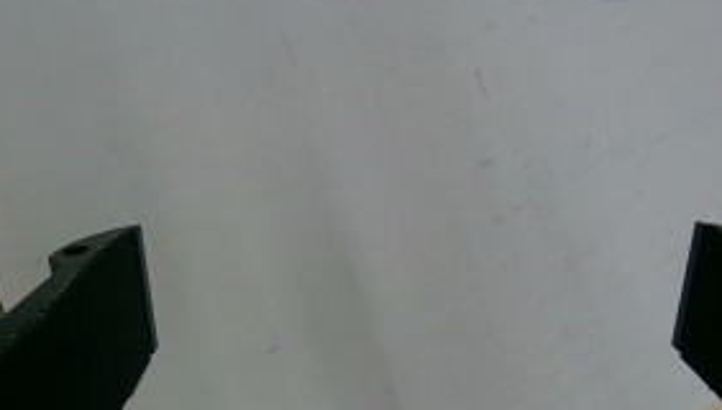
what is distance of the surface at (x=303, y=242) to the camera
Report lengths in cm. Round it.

about 25 cm

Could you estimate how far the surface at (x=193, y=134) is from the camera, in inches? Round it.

about 10 in

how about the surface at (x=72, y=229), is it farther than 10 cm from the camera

yes

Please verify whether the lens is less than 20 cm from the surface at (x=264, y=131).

no

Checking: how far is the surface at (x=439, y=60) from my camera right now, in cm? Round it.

about 27 cm

